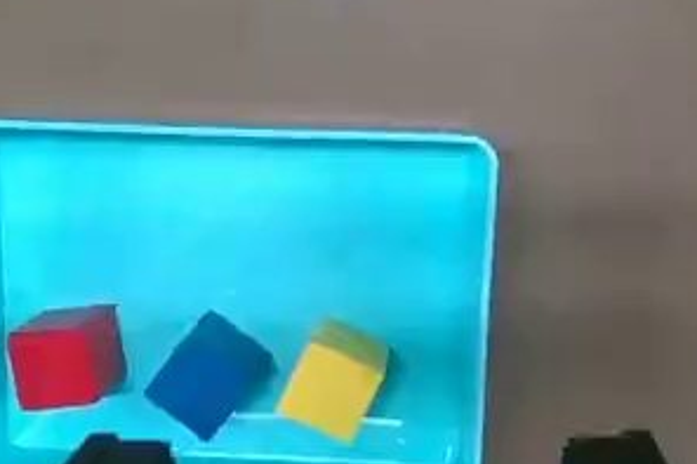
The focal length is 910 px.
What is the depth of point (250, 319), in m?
0.582
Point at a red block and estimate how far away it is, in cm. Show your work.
Position in the image: (64, 361)
Edges: (10, 367), (121, 351)
Size in the image = sqrt((121 - 10)^2 + (367 - 351)^2) = 112 px
Physical size ≈ 6.4 cm
Depth = focal length * physical size / size in the image = 910 * 6.4 / 112 = 52.0 cm
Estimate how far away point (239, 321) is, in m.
0.582
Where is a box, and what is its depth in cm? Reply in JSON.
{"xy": [187, 196], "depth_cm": 57.1}
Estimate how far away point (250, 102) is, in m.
0.563
